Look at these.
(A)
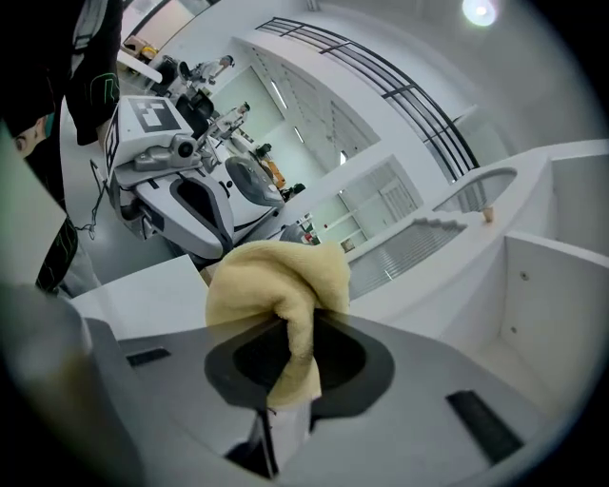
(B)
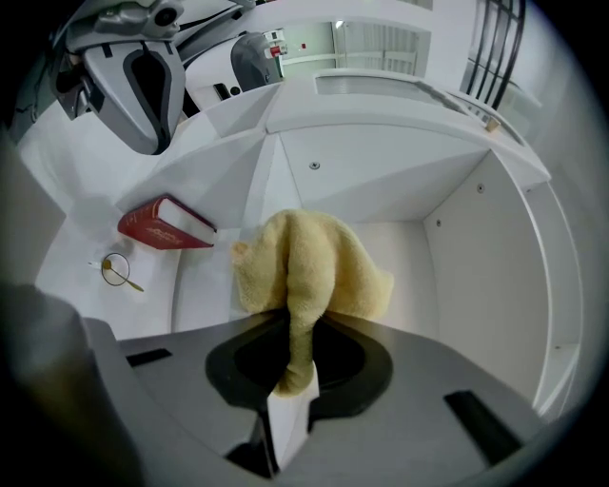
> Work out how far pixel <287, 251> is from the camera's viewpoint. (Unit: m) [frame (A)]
0.096 m.
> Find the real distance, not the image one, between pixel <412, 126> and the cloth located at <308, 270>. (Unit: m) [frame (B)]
0.189 m.
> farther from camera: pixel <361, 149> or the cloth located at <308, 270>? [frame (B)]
Pixel <361, 149>.
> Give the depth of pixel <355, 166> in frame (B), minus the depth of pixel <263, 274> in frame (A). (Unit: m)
0.087 m.
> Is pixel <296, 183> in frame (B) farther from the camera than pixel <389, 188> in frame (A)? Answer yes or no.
No.
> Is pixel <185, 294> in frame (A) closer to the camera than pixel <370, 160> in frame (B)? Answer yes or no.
No.
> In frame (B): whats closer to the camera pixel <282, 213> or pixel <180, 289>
Pixel <282, 213>.
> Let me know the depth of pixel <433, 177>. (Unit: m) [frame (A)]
1.234 m.
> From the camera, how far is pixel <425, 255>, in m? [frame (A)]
0.192 m.
